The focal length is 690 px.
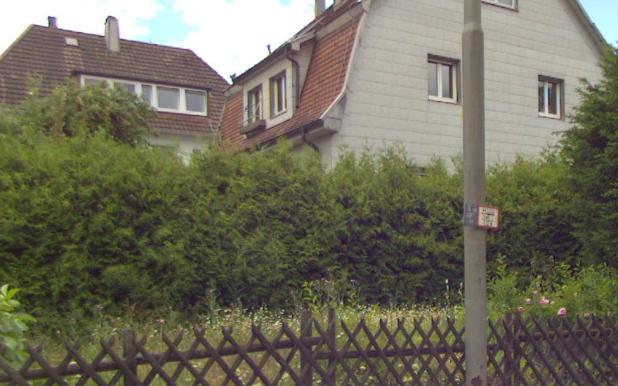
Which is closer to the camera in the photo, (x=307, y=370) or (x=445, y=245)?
(x=307, y=370)

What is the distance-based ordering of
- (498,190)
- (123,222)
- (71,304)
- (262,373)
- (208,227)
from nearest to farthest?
(262,373)
(71,304)
(123,222)
(208,227)
(498,190)

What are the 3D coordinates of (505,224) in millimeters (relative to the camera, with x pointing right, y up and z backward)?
(3381, -496, -11591)

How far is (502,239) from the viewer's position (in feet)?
38.0

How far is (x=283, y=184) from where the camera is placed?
1038 cm

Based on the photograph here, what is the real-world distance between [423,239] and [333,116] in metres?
7.14

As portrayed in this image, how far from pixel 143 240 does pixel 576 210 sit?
6.31 meters

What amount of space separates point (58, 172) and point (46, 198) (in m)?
0.38

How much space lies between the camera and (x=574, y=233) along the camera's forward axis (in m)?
10.4

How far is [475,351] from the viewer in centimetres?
613

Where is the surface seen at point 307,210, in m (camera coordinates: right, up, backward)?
(0.00, -0.27, -10.65)

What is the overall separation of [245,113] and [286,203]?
12.1 metres

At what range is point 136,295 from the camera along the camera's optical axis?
29.0 feet

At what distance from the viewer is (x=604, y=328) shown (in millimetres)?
7136

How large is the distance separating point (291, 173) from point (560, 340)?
465 cm

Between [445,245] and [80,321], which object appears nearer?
[80,321]

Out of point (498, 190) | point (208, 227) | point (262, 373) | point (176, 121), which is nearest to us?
point (262, 373)

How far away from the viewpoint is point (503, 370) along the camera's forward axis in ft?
22.3

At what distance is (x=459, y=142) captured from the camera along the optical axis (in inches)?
249

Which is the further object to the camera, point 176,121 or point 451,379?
point 176,121

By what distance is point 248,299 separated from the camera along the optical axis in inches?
386

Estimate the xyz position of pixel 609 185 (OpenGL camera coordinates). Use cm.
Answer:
(419, 11, -934)

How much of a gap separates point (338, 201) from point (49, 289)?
4.43 metres
